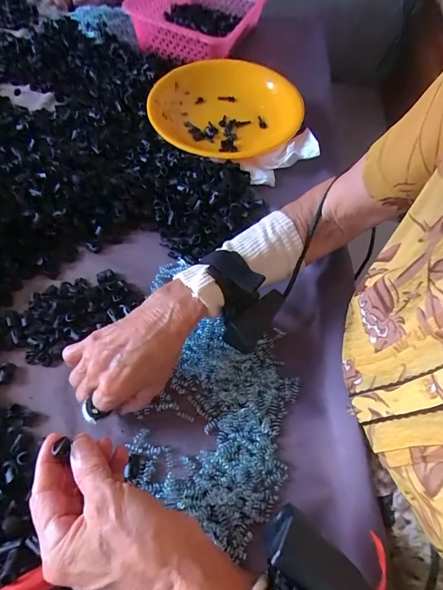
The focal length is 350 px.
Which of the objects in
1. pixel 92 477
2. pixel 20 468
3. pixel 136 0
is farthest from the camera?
pixel 136 0

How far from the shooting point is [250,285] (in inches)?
12.09

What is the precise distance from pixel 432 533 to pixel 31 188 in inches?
19.71

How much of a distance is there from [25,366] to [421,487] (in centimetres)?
35.6

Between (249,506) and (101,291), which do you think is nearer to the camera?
(249,506)

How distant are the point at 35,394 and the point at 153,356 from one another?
14.7cm

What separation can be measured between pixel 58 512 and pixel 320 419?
23.6 centimetres

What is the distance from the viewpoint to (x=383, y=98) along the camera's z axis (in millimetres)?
1711

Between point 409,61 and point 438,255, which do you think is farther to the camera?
point 409,61

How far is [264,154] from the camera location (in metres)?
0.522

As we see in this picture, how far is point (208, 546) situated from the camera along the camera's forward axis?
21.3cm

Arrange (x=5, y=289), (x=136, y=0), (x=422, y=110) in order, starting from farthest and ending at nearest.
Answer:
(x=136, y=0) > (x=5, y=289) > (x=422, y=110)

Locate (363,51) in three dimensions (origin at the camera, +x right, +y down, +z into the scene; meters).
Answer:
(0.600, -1.033, 1.476)

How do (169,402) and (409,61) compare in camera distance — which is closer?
(169,402)

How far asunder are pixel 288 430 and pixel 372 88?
181.3 centimetres

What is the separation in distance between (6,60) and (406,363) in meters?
0.793

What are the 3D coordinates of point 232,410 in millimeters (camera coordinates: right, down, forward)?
(11, 112, 338)

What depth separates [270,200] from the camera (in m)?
0.507

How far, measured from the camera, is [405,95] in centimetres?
175.7

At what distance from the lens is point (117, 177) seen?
46.1 centimetres

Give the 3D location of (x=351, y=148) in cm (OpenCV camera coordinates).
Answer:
(65.9, -74.4, 177.0)

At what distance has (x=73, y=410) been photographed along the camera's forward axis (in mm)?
338

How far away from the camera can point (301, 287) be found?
1.397ft
